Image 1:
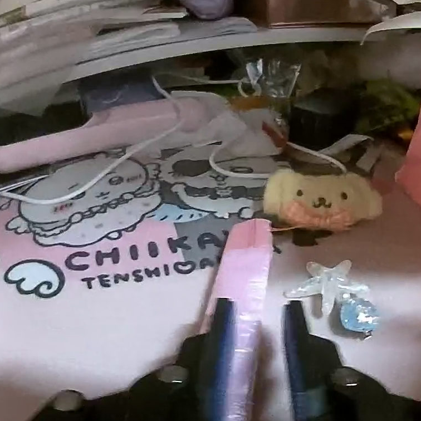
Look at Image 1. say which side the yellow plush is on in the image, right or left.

Right.

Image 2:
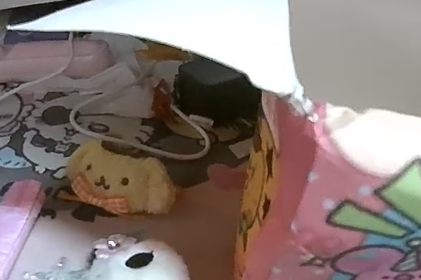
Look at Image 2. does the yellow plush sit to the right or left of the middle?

Left.

